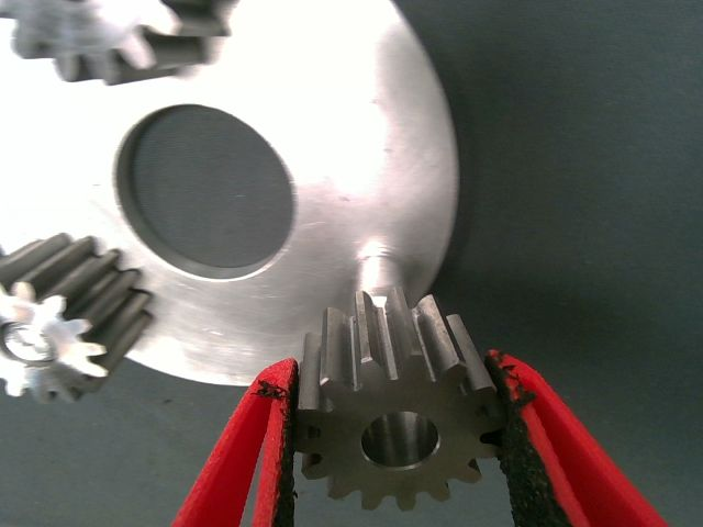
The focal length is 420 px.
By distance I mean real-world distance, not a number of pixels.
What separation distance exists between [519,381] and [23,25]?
116mm

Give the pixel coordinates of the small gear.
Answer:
(395, 411)

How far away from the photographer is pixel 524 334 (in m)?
0.137

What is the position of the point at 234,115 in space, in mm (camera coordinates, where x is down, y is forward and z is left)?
(-37, 111, 33)

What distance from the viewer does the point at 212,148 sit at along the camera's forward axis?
0.116 m

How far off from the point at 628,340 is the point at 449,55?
10.7 centimetres

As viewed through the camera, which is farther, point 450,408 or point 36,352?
point 36,352

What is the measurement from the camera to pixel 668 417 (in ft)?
0.495

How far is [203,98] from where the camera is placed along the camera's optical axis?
0.108 metres

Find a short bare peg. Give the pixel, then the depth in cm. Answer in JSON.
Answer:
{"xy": [378, 264], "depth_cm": 12.6}

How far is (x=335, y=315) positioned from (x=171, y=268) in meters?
0.064

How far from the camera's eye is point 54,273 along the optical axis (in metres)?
0.116

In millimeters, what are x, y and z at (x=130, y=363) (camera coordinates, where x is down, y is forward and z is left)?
(40, 158, 86)

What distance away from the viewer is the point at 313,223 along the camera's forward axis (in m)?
0.123

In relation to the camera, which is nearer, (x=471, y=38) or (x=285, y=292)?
(x=471, y=38)

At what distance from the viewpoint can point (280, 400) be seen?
0.078 m

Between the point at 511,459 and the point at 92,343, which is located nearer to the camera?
the point at 511,459

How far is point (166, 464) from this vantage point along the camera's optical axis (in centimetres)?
17.4

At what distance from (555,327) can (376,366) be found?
8.4cm
